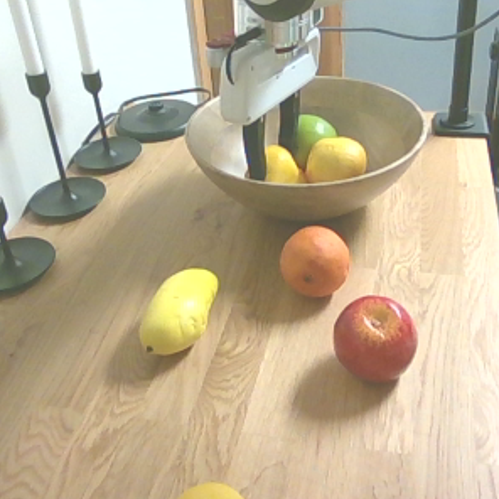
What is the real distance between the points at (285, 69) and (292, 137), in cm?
11.2
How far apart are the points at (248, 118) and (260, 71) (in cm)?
5.5
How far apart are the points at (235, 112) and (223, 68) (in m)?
0.049
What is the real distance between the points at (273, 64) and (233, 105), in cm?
7.9
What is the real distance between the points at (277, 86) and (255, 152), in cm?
8.2
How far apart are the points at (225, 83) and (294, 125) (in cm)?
16.8
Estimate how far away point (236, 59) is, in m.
0.711
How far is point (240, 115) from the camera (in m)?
0.726
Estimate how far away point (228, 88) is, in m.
0.722
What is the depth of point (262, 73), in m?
0.745
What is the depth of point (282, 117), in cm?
86.9
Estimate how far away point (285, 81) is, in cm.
79.8
